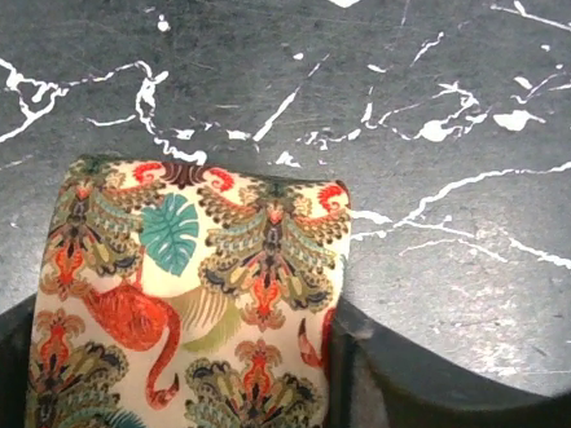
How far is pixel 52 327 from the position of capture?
0.098 meters

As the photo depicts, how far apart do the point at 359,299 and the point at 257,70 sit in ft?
0.229

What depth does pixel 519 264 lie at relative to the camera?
0.163 m

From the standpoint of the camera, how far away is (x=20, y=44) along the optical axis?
152 millimetres

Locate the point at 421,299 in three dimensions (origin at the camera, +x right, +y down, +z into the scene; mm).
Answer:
(37, 23, 159)

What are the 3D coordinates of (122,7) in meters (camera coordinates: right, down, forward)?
(-0.047, -0.059, 0.156)

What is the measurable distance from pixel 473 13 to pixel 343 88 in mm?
42

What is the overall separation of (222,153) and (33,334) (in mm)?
77

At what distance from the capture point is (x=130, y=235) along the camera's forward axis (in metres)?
0.106

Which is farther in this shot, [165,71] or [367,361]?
[165,71]

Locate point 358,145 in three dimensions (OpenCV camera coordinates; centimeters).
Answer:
(1.9, -1.9, 16.0)

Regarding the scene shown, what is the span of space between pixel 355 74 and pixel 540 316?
8.4 cm

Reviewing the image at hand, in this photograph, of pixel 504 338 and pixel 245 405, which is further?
pixel 504 338

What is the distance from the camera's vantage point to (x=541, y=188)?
0.165m

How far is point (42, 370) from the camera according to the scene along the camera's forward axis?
8.5cm

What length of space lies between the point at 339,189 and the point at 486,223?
0.192 ft

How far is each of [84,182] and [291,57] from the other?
0.248 feet

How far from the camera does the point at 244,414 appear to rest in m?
0.102

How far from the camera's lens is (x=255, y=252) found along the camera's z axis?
110 millimetres

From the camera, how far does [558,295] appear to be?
16.3 cm
